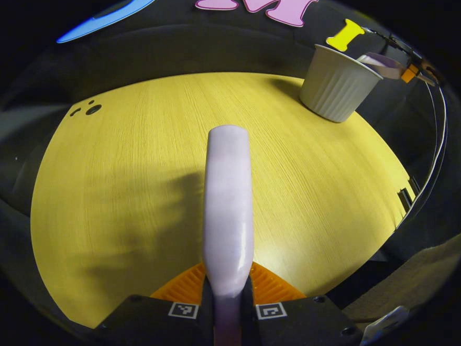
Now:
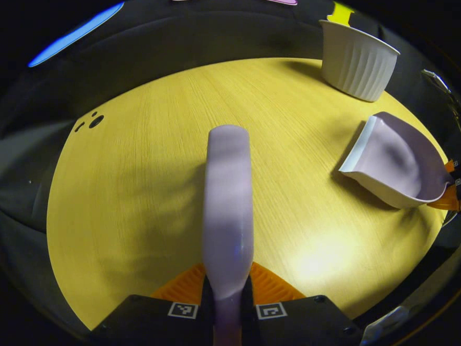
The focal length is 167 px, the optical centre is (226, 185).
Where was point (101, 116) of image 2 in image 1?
[98, 105]
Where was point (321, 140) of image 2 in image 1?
[286, 153]
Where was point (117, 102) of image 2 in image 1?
[115, 95]
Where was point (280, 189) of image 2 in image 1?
hidden
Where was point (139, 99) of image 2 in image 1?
[136, 95]
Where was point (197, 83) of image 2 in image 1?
[190, 89]
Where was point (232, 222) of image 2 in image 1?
moved
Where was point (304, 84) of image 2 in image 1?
[281, 102]
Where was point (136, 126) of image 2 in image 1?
[133, 120]
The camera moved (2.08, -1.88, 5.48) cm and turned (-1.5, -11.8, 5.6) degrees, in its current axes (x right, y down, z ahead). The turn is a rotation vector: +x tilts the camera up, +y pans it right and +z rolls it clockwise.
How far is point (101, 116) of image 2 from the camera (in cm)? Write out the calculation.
Match in image 1: (98, 105)
Lens distortion: too large to triangulate
Depth by eye ≈ 30.3 cm
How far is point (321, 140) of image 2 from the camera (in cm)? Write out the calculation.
Match in image 1: (286, 153)
Lens distortion: too large to triangulate
Depth by eye ≈ 20.3 cm
